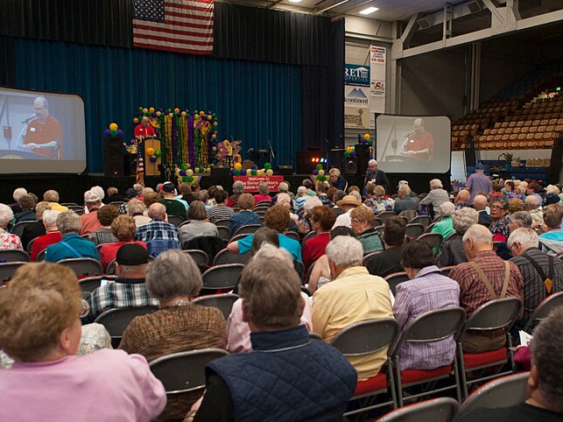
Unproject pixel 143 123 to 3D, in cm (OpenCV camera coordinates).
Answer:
(-397, -253, 1551)

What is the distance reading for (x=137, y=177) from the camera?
12.4 meters

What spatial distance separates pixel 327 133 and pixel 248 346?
16.9m

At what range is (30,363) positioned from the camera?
1.37 meters

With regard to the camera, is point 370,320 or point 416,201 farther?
point 416,201

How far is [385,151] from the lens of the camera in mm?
14766

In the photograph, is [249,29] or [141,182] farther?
[249,29]

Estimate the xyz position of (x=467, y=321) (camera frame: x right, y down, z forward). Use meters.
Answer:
(1.04, 0.62, 2.86)

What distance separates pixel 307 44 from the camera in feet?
58.9

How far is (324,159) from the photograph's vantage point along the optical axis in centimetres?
1740

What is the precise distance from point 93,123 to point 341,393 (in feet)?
50.4

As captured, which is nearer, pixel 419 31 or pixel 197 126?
pixel 197 126

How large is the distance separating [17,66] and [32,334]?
15.1m

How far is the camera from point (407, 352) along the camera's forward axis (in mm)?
2854

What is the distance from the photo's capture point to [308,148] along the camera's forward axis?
17.5 meters

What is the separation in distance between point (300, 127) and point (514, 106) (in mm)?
9388

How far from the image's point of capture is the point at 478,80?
73.6 ft

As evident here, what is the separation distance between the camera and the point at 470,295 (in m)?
3.08

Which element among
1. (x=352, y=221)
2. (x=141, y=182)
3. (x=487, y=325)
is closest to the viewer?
(x=487, y=325)

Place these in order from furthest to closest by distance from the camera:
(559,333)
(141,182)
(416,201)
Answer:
(141,182) → (416,201) → (559,333)

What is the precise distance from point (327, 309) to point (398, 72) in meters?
19.3

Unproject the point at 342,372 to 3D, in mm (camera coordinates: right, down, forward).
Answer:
(199, 524, 1684)

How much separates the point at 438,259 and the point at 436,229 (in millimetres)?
1075
